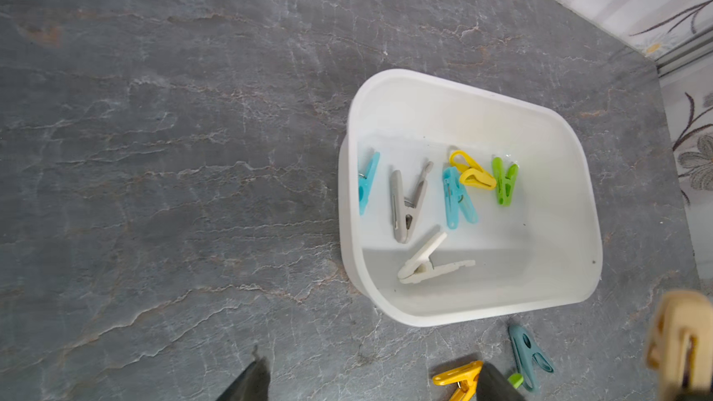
Q: If this photo were flipped horizontally, would the yellow clothespin located at (475, 177) appear on the right or left side of the gripper?
A: left
Q: If one sentence says the yellow clothespin located at (475, 177) is not left of centre and another says the yellow clothespin located at (475, 177) is not right of centre, which sentence is wrong, the second or the first?
A: the second
Q: Would taping a card over the left half of the image leave the green clothespin located at (506, 180) mostly uncovered?
A: yes
Q: Coming at the green clothespin located at (506, 180) from the side nearest the gripper: is that from the right or left in the image?
A: left
